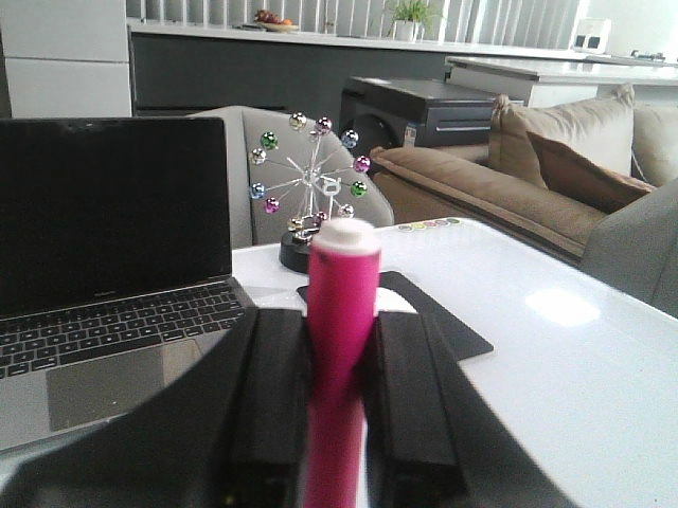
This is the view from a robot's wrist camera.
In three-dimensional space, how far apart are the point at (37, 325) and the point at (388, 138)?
165.7 cm

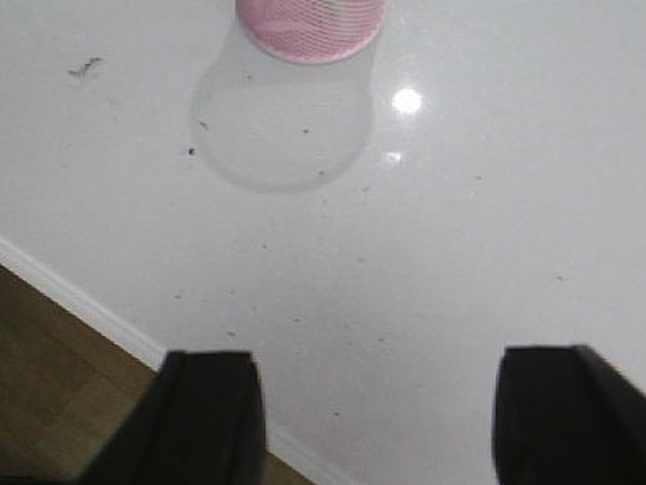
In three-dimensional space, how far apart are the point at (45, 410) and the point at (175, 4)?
78.4 cm

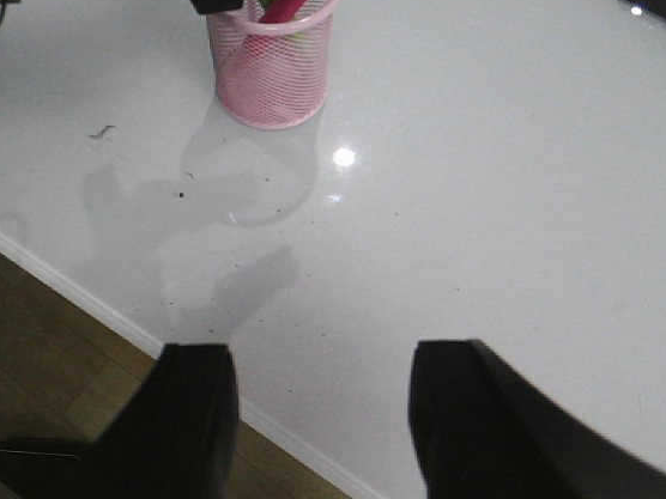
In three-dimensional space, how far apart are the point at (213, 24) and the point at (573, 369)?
29.3 cm

